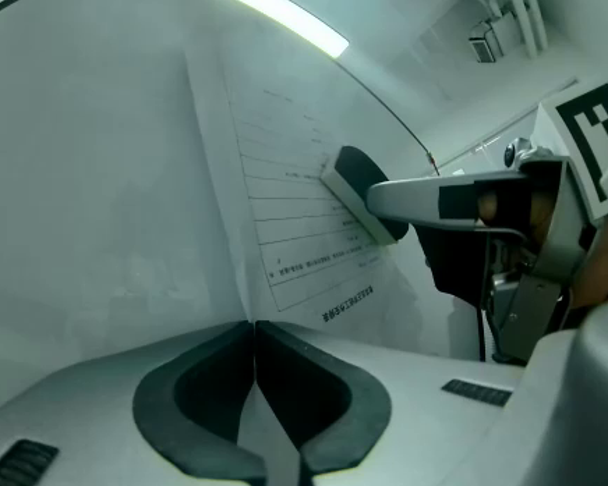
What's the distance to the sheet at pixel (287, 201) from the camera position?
Estimated at 0.168 m.
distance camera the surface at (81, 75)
The camera is 0.069 m from the surface at (81, 75).
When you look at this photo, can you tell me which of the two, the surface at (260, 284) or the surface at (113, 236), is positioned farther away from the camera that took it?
Farther: the surface at (260, 284)
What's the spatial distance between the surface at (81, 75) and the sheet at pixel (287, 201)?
I'd say 0.195 m.
